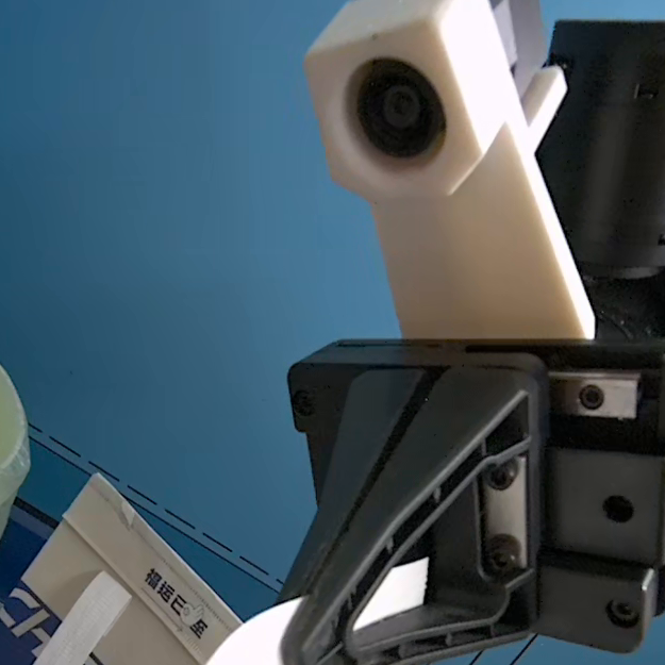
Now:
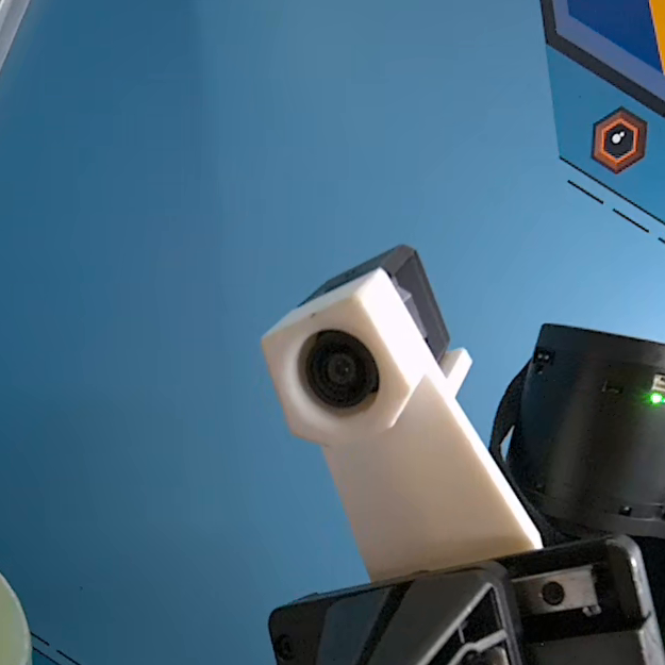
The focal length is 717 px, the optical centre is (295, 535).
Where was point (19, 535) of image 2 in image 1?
[0, 316]
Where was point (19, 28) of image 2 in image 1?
out of view
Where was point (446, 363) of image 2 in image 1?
moved
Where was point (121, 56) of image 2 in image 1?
out of view
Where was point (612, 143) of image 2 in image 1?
out of view
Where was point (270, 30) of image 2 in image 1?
out of view
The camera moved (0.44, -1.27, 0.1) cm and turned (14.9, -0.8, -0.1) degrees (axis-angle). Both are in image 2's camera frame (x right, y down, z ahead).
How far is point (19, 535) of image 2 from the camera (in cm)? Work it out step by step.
Same point in image 1: (0, 316)
Lens distortion: small, but non-square pixels can throw off triangulation
Depth: about 71.4 cm
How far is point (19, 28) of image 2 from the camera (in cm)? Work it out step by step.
Same point in image 1: out of view, so can't triangulate
Depth: about 64.4 cm
